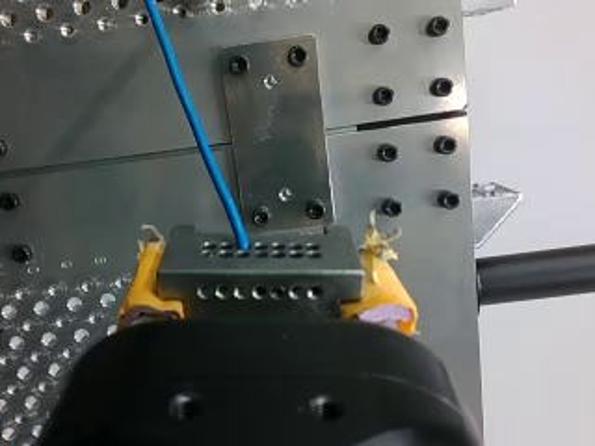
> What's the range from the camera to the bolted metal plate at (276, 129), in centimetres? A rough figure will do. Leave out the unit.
30
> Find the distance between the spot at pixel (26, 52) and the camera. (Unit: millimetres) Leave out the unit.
293
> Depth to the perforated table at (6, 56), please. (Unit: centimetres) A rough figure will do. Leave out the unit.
29
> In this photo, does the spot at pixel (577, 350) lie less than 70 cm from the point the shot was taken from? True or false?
true
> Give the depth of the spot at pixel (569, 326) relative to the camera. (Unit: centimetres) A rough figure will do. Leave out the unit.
37
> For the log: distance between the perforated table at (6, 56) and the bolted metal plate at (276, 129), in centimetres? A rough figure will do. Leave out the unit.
15
